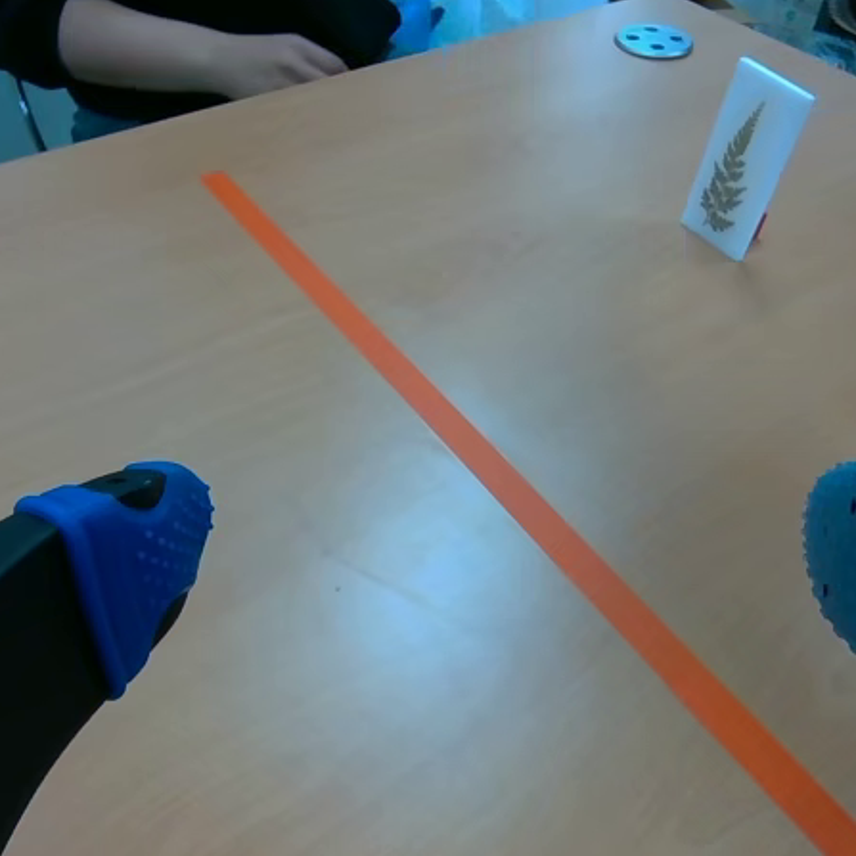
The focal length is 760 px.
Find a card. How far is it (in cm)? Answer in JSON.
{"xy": [747, 156], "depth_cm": 47.8}
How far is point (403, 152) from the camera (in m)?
0.58
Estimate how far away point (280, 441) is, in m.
0.39
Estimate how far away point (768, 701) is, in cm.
31.5
